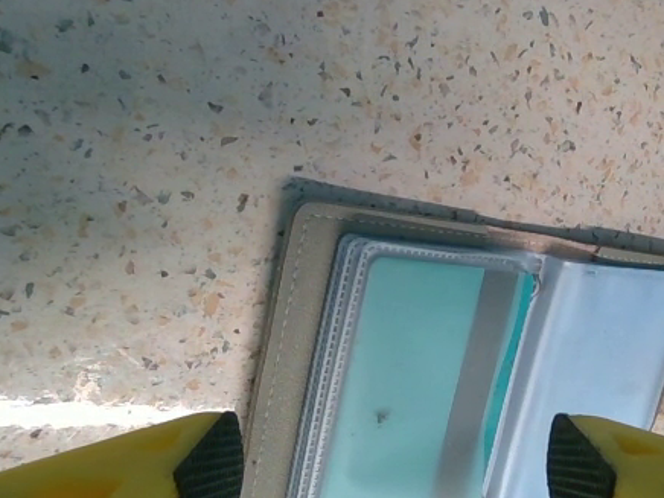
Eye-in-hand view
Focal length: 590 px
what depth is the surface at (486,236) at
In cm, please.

16.6

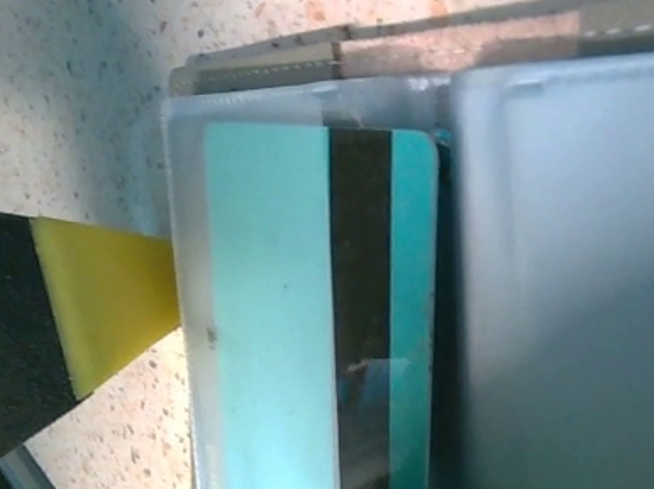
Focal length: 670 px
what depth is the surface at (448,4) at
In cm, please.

8.8

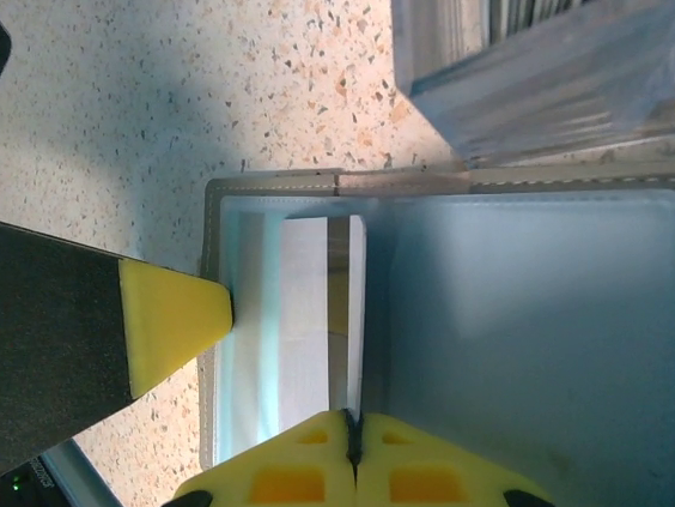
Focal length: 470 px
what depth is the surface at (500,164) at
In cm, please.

9.5

